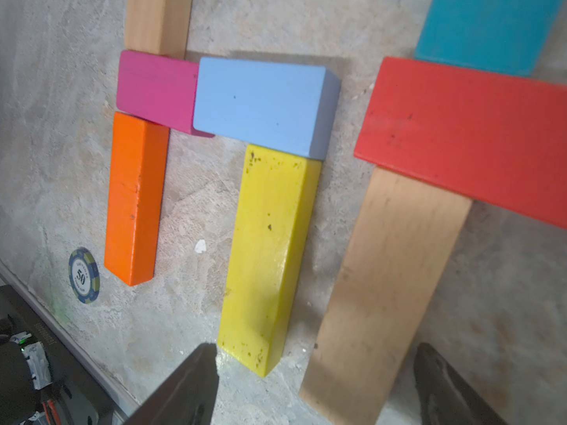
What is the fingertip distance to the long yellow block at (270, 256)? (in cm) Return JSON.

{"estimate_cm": 3.7}

